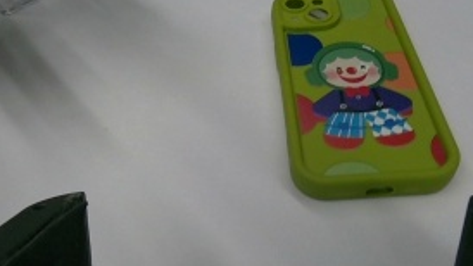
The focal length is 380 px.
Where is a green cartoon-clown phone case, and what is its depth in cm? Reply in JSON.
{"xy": [373, 147], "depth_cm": 17.2}
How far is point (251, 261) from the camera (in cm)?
15.9
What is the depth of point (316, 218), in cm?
16.7
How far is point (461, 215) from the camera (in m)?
0.16
